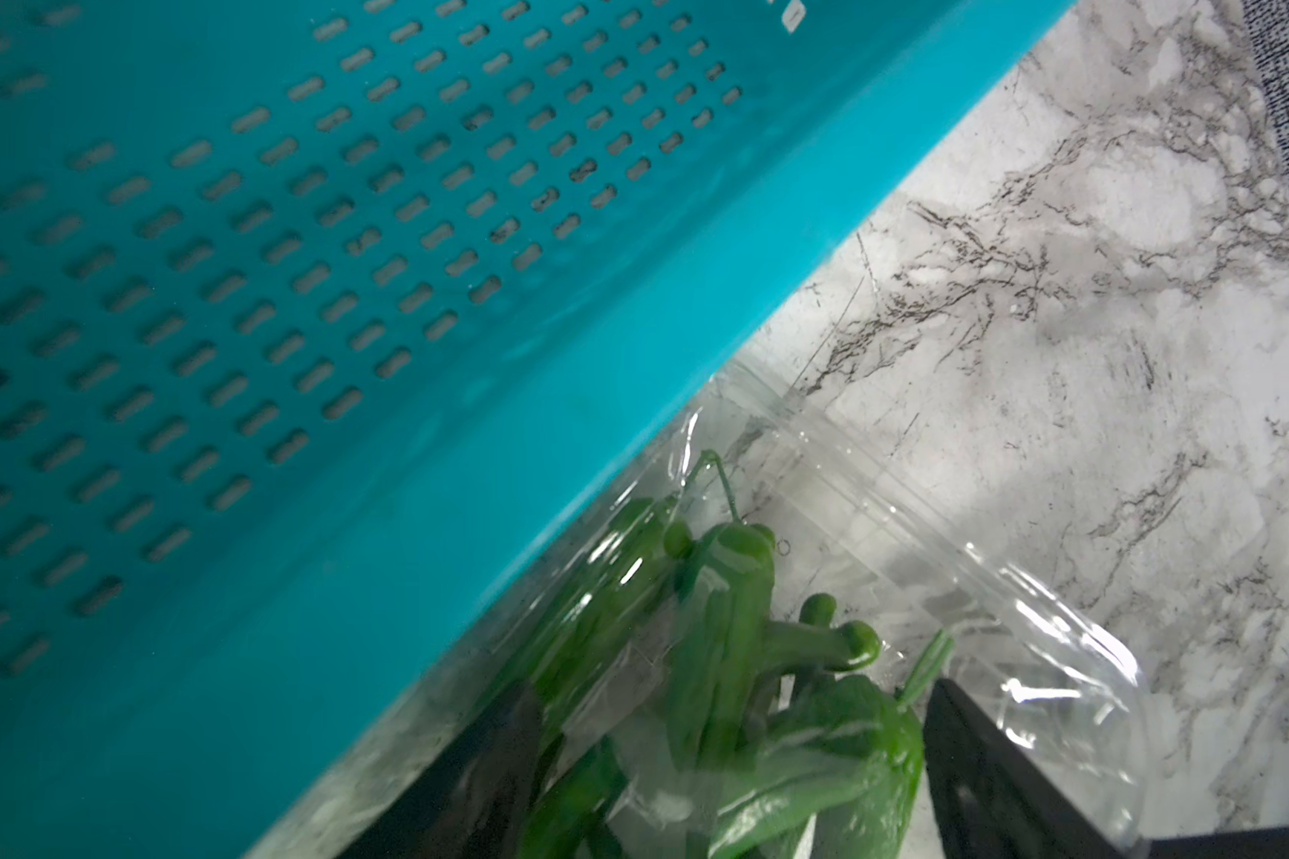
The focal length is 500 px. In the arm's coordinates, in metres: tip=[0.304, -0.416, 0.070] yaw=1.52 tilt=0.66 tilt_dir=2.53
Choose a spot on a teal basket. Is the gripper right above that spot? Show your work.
Teal basket: pixel (399, 223)
Spot straight below the gripper: (645, 617)
Offset right in the picture ~ -0.066 m
Offset up in the picture ~ 0.101 m
Picture right, in the arm's axes = (cos(yaw), sin(yaw)) = (cos(1.52), sin(1.52)) = (0.051, 0.999)
Picture up, in the arm's axes = (-sin(yaw), cos(yaw)) = (-0.999, 0.051)
Move = offset right * picture right + offset up * picture up = -0.066 * (0.051, 0.999) + 0.101 * (-0.999, 0.051) = (-0.104, -0.061) m
Target = tip + move = (0.304, -0.416) + (-0.104, -0.061) = (0.200, -0.477) m
Distance to move = sqrt((-0.104)**2 + (-0.061)**2) = 0.121 m
Lined up (within 0.02 m)? 0.121 >= 0.02, so no
